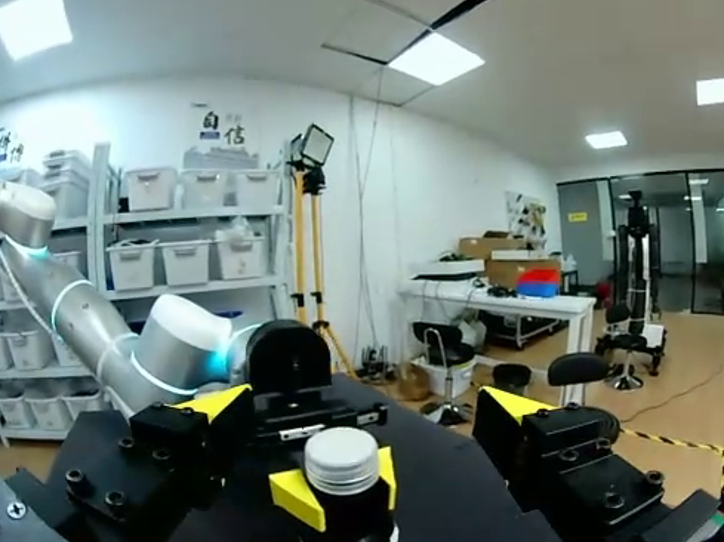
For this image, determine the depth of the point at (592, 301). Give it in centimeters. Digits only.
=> 152.6
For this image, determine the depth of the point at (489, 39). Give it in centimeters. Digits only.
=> 168.9
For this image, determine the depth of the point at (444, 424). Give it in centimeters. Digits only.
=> 170.5
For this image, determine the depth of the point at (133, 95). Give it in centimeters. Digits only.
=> 163.5
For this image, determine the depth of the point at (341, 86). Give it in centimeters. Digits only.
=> 247.1
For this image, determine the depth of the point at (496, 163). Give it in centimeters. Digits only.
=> 371.1
